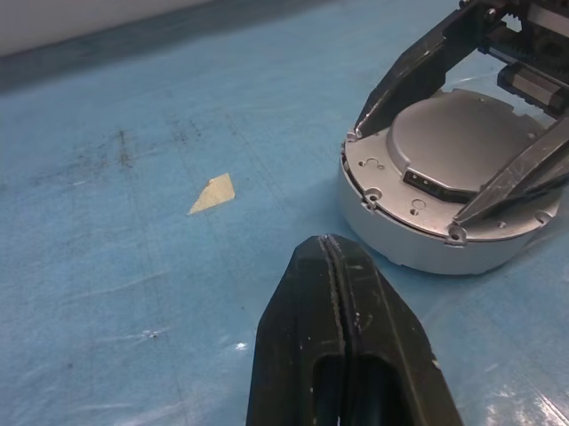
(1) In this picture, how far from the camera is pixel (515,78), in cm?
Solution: Approx. 15.3 cm.
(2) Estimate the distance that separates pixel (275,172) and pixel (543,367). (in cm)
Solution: Approx. 15.3 cm.
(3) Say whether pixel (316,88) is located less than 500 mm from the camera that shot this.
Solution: Yep.
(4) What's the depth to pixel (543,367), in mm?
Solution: Approx. 116 mm.
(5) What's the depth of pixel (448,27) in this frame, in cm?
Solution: Approx. 16.1 cm.
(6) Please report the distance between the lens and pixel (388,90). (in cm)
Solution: Approx. 16.6 cm.
